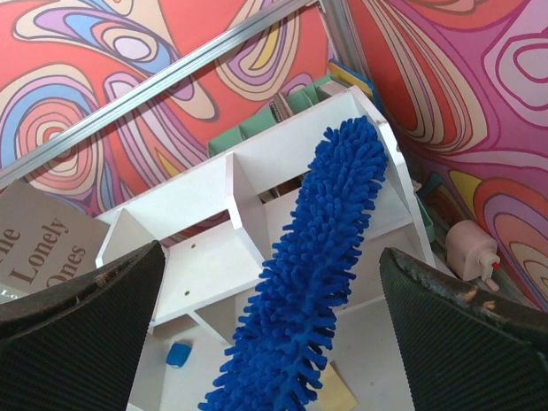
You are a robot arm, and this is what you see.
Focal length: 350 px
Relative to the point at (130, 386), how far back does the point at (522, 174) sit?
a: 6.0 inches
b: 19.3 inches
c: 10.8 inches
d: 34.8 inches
c
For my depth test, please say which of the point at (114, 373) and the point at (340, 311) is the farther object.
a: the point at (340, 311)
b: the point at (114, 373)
a
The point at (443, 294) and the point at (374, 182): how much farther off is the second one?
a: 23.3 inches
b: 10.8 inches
b
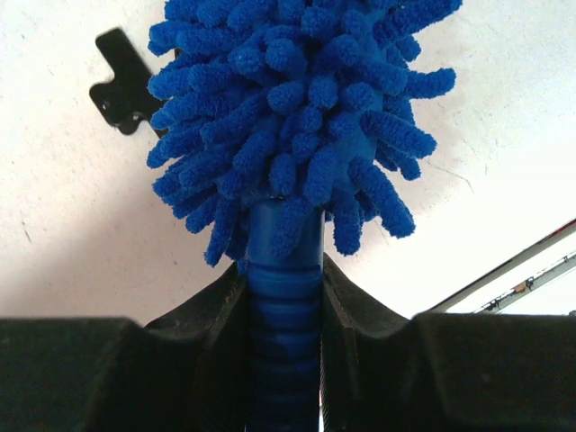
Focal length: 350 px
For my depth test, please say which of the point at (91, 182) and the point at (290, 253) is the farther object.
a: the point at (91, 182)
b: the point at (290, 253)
a
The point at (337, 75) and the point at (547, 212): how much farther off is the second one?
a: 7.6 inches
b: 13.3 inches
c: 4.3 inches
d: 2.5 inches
c
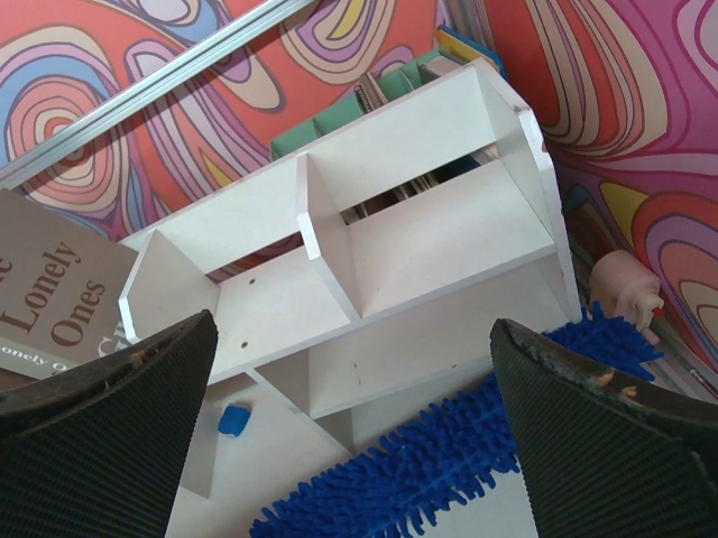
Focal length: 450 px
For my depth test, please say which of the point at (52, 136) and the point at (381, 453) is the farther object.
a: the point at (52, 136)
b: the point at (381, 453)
a
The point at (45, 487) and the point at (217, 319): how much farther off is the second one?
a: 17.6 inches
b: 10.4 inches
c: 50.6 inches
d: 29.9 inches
a
